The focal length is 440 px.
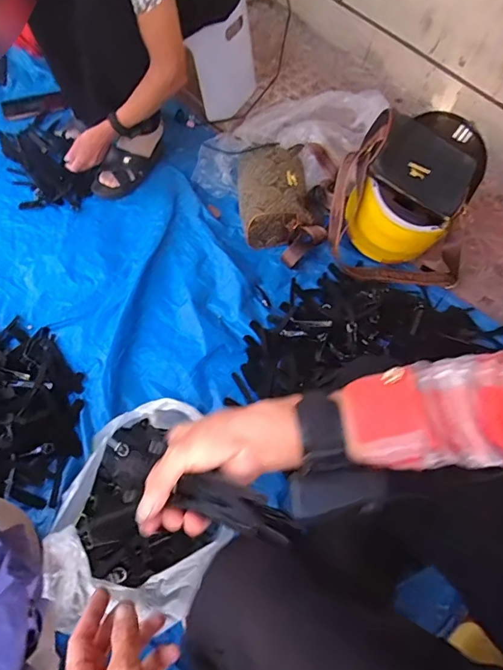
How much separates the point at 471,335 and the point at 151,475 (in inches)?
31.53

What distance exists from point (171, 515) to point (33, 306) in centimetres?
70.5

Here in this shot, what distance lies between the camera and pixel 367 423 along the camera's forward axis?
12.84 inches

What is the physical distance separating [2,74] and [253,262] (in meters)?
0.754

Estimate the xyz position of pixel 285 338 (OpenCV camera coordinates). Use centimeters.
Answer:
(6.7, 0.7, 87.5)

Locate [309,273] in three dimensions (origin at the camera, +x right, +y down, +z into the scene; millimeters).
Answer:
(129, -136, 987)

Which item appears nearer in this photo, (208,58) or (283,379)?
(283,379)

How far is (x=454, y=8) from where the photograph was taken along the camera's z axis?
1.162 m

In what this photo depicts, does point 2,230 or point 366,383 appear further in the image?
point 2,230

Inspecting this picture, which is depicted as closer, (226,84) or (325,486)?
(325,486)

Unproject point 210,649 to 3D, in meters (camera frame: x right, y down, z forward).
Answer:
(-0.031, 0.235, 0.329)

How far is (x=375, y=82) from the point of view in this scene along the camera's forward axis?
55.19 inches

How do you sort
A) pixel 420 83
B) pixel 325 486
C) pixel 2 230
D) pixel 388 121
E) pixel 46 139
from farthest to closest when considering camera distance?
pixel 420 83
pixel 46 139
pixel 2 230
pixel 388 121
pixel 325 486

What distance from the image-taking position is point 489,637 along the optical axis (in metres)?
0.447

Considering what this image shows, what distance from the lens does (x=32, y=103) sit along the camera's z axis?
1263 millimetres

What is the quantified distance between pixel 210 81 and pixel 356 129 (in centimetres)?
41.3

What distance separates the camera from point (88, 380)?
2.673 feet

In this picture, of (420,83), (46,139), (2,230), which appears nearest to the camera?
(2,230)

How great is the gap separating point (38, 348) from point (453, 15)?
1315 millimetres

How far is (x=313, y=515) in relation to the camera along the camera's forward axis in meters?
0.314

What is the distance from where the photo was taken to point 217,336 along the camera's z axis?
2.893 ft

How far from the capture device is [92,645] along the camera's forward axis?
34.4cm

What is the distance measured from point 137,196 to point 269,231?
0.352 m
